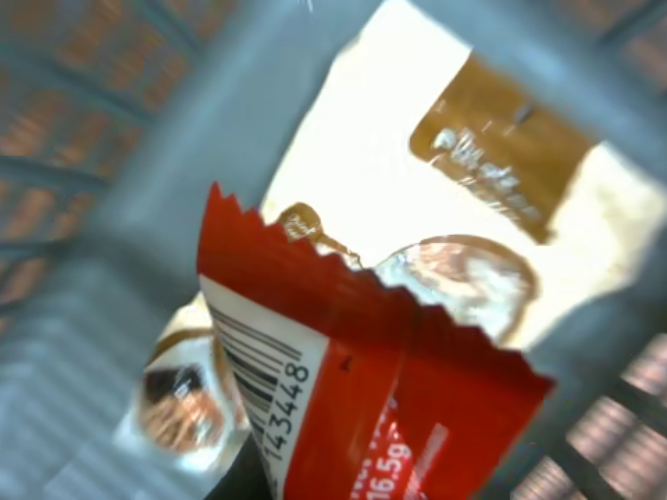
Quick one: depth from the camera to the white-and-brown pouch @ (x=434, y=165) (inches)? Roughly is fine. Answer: 8 inches.
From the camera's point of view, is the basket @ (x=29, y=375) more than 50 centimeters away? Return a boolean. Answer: False
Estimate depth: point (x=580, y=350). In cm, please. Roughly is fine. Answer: 21 centimeters.
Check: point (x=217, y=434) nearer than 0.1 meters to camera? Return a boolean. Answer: False
